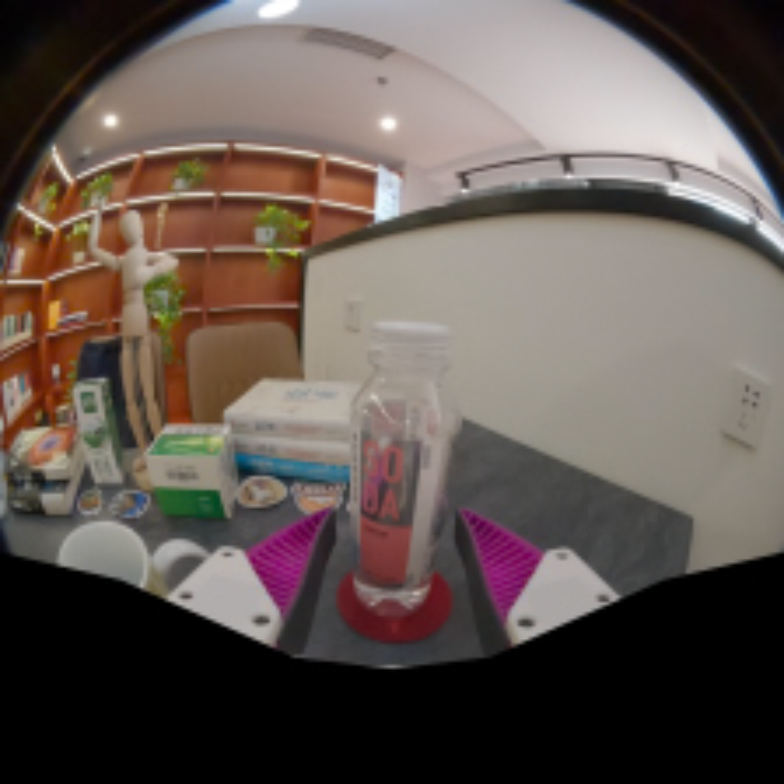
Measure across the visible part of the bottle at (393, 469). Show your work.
Physical size: about 4.4 cm
Endpoints: (351, 469), (446, 469)
Apparent size = 446 - 351 = 95 px
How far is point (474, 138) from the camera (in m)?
1.818
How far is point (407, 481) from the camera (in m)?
0.131
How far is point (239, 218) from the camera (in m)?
1.871
